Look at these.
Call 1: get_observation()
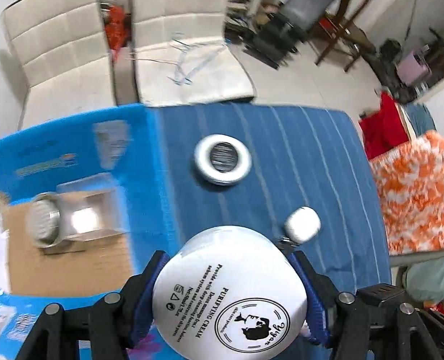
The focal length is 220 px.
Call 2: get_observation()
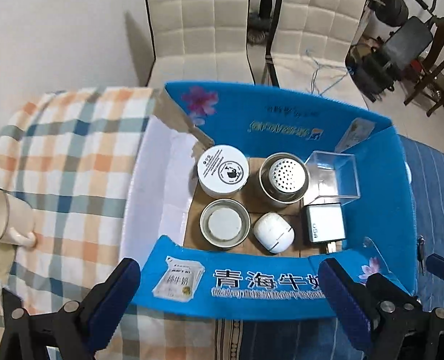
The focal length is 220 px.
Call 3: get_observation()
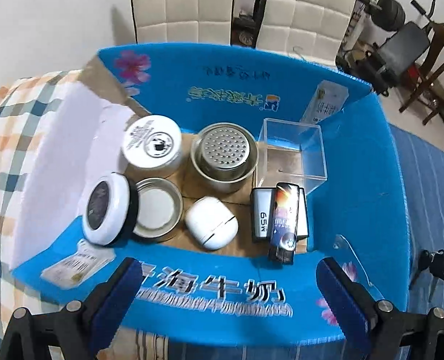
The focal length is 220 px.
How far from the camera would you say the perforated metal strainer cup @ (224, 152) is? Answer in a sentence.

In camera coordinates, the perforated metal strainer cup @ (224, 152) has a depth of 21.1 cm.

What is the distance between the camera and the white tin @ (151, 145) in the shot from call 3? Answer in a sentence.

The distance between the lens and the white tin @ (151, 145) in the shot from call 3 is 22.3 cm.

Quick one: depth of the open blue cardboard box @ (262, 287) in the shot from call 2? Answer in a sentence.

The distance between the lens and the open blue cardboard box @ (262, 287) in the shot from call 2 is 21.1 cm.

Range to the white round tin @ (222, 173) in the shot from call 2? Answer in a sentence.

The white round tin @ (222, 173) in the shot from call 2 sits 27.7 cm from the camera.

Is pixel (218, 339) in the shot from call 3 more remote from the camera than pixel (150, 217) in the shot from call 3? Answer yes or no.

No

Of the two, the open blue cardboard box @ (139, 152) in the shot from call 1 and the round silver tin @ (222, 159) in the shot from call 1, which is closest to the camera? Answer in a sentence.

Weighing the open blue cardboard box @ (139, 152) in the shot from call 1 against the round silver tin @ (222, 159) in the shot from call 1 for camera distance, the nearer is the open blue cardboard box.

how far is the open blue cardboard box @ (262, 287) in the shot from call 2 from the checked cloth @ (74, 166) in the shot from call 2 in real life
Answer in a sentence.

A string stretched from the checked cloth @ (74, 166) in the shot from call 2 to the open blue cardboard box @ (262, 287) in the shot from call 2 would measure 34.0 cm.

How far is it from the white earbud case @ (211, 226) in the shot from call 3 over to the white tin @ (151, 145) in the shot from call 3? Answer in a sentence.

A straight line from the white earbud case @ (211, 226) in the shot from call 3 to the white tin @ (151, 145) in the shot from call 3 would be 10.4 cm long.

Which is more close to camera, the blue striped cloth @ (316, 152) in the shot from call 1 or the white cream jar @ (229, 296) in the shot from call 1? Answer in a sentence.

Between the blue striped cloth @ (316, 152) in the shot from call 1 and the white cream jar @ (229, 296) in the shot from call 1, the one more in the foreground is the white cream jar.

